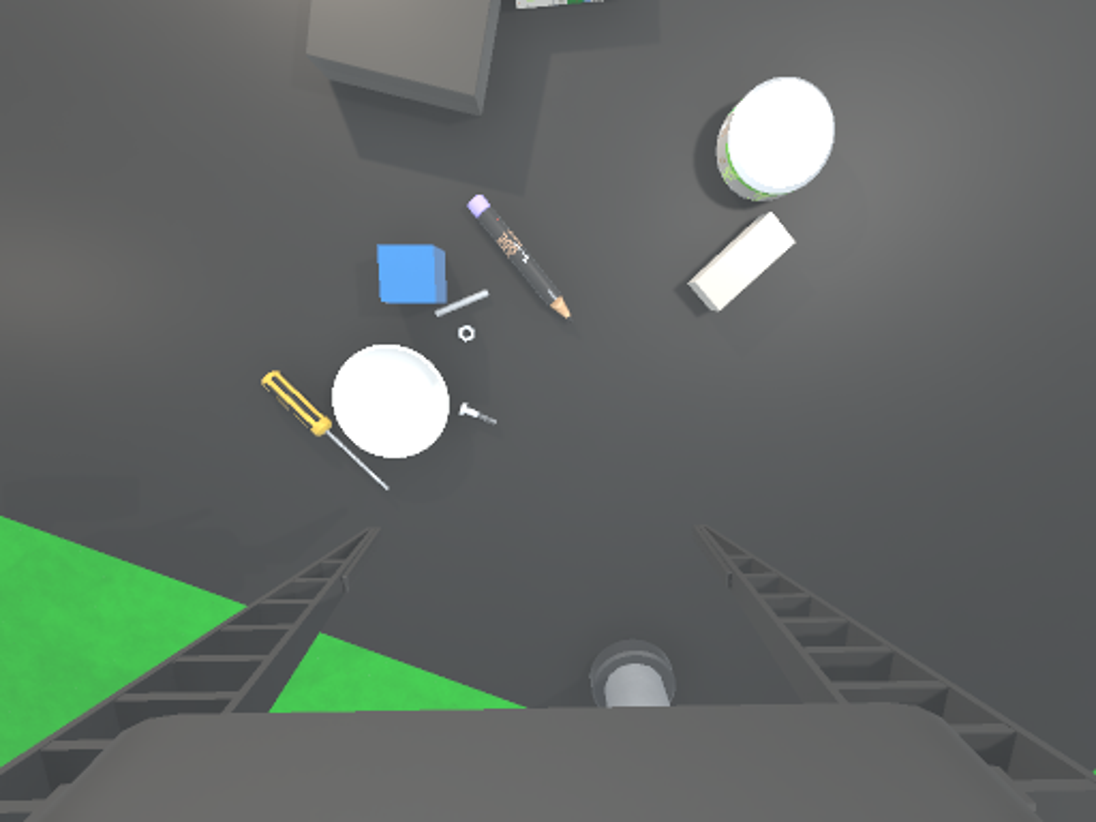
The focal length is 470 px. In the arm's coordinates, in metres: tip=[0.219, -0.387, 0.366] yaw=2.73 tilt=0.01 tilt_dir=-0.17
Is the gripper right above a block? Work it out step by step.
Block: at (741, 262)
Going straight down, the gripper lands at: (540, 382)
Error right in the picture ≈ 0.173 m
Error up in the picture ≈ 0.108 m
Picture right, in the arm's axes = (cos(yaw), sin(yaw)) = (cos(2.73), sin(2.73)) = (-0.916, 0.400)
Picture up, in the arm's axes = (-sin(yaw), cos(yaw)) = (-0.400, -0.916)
Move = error right * picture right + error up * picture up = 0.173 * (-0.916, 0.400) + 0.108 * (-0.400, -0.916) = (-0.202, -0.030) m
New position = tip + move = (0.219, -0.387) + (-0.202, -0.030) = (0.017, -0.417) m
Distance to move = sqrt((-0.202)^2 + (-0.030)^2) = 0.204 m
Lined up (within 0.02 m)? 0.204 >= 0.02, so no
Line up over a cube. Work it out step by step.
Cube: at (412, 272)
Going straight down, the gripper lands at: (540, 382)
Error right in the picture ≈ -0.104 m
Error up in the picture ≈ 0.098 m
Picture right, in the arm's axes = (cos(yaw), sin(yaw)) = (cos(2.73), sin(2.73)) = (-0.916, 0.400)
Picture up, in the arm's axes = (-sin(yaw), cos(yaw)) = (-0.400, -0.916)
Move = error right * picture right + error up * picture up = -0.104 * (-0.916, 0.400) + 0.098 * (-0.400, -0.916) = (0.056, -0.131) m
New position = tip + move = (0.219, -0.387) + (0.056, -0.131) = (0.275, -0.518) m
Distance to move = sqrt(0.056^2 + (-0.131)^2) = 0.142 m
Lined up to begin with (within 0.02 m)? 0.142 >= 0.02, so no
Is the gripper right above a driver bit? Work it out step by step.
Driver bit: at (461, 302)
Going straight down, the gripper lands at: (540, 382)
Error right in the picture ≈ -0.071 m
Error up in the picture ≈ 0.074 m
Picture right, in the arm's axes = (cos(yaw), sin(yaw)) = (cos(2.73), sin(2.73)) = (-0.916, 0.400)
Picture up, in the arm's axes = (-sin(yaw), cos(yaw)) = (-0.400, -0.916)
Move = error right * picture right + error up * picture up = -0.071 * (-0.916, 0.400) + 0.074 * (-0.400, -0.916) = (0.035, -0.096) m
New position = tip + move = (0.219, -0.387) + (0.035, -0.096) = (0.254, -0.483) m
Distance to move = sqrt(0.035^2 + (-0.096)^2) = 0.102 m
Lined up (within 0.02 m)? 0.102 >= 0.02, so no
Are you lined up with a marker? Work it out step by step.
Marker: at (519, 253)
Going straight down, the gripper lands at: (540, 382)
Error right in the picture ≈ -0.018 m
Error up in the picture ≈ 0.116 m
Picture right, in the arm's axes = (cos(yaw), sin(yaw)) = (cos(2.73), sin(2.73)) = (-0.916, 0.400)
Picture up, in the arm's axes = (-sin(yaw), cos(yaw)) = (-0.400, -0.916)
Move = error right * picture right + error up * picture up = -0.018 * (-0.916, 0.400) + 0.116 * (-0.400, -0.916) = (-0.030, -0.113) m
New position = tip + move = (0.219, -0.387) + (-0.030, -0.113) = (0.189, -0.500) m
Distance to move = sqrt((-0.030)^2 + (-0.113)^2) = 0.117 m
Lined up (within 0.02 m)? 0.117 >= 0.02, so no
